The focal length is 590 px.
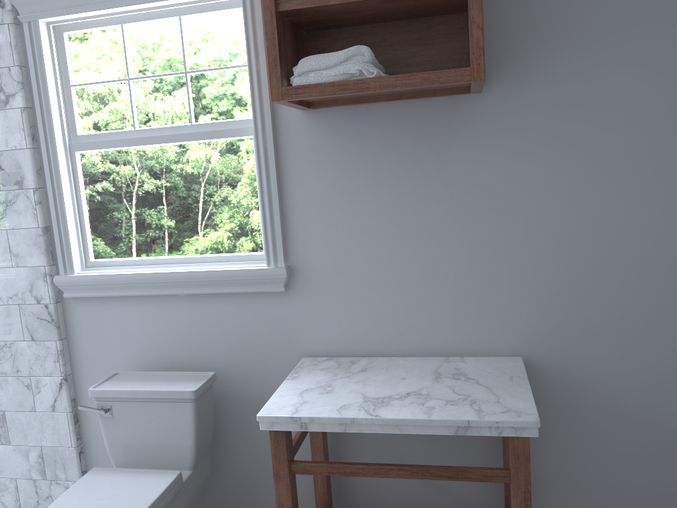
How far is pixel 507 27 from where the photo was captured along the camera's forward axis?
1.98 m

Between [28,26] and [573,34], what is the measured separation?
6.70 ft

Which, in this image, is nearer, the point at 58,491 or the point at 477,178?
the point at 477,178

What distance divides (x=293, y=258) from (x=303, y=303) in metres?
0.18

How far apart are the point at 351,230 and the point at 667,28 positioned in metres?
1.23

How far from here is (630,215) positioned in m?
1.99

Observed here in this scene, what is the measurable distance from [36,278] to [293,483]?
3878 millimetres

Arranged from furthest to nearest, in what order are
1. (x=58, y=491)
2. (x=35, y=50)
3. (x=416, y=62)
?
(x=58, y=491), (x=35, y=50), (x=416, y=62)

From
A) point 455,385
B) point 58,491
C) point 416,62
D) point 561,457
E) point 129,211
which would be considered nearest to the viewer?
point 455,385

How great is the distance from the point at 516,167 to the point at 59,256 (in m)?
1.86

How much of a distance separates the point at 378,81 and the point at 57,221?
1.50 meters

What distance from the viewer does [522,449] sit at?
166 cm

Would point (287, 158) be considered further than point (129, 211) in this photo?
No

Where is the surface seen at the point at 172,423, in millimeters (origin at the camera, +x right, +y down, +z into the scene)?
(-621, 631, 2189)

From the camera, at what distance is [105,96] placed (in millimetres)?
14140

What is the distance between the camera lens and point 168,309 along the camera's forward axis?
241 cm

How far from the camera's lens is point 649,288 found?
2.02 m

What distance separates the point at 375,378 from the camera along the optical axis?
79.8 inches

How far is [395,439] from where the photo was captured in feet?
7.54

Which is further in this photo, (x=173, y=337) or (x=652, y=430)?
(x=173, y=337)

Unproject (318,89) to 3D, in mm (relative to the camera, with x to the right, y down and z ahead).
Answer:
(-59, -500, 1784)

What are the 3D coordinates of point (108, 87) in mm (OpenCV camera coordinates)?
(-5567, -4018, 14166)

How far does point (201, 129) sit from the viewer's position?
91.7 inches
